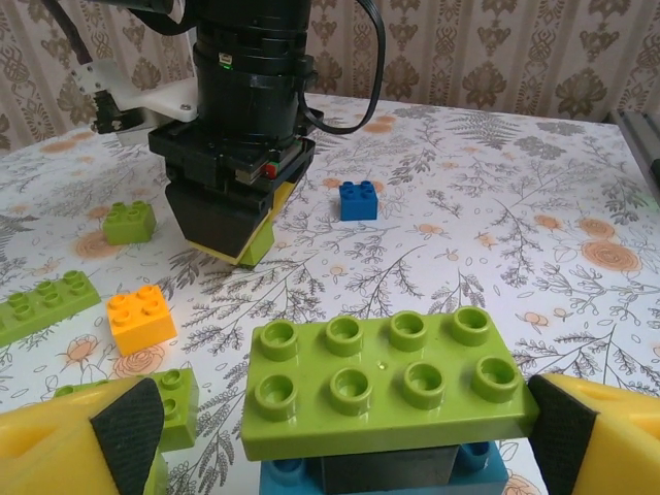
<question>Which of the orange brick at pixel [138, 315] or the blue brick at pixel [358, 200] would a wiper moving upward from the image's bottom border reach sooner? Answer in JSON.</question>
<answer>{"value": "the orange brick"}</answer>
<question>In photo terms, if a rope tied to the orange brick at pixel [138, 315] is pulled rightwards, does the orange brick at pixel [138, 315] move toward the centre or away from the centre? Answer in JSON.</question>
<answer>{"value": "toward the centre"}</answer>
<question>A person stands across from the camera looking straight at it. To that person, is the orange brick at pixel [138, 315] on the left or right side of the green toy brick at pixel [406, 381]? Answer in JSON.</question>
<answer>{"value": "right"}</answer>
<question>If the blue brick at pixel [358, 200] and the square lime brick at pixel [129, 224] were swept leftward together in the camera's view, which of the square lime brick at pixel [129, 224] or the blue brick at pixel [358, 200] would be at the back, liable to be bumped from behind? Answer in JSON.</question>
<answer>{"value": "the blue brick"}</answer>
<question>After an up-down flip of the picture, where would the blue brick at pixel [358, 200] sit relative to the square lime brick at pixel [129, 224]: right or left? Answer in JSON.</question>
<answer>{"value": "right"}</answer>
